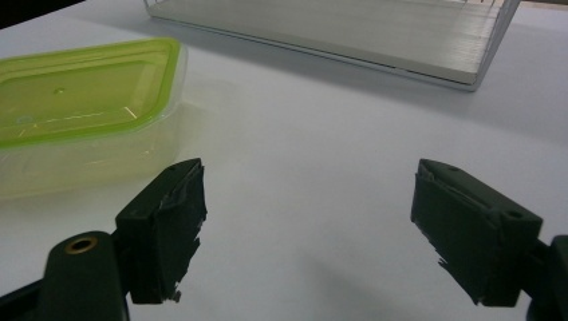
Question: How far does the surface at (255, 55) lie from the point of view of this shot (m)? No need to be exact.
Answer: approximately 0.30 m

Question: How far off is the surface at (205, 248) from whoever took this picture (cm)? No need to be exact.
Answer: approximately 15 cm

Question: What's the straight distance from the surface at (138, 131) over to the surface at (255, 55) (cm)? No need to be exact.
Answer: approximately 17 cm

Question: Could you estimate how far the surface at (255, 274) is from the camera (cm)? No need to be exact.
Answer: approximately 14 cm

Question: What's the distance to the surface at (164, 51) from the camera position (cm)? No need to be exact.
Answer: approximately 22 cm

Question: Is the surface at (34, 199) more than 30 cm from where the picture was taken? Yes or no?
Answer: no

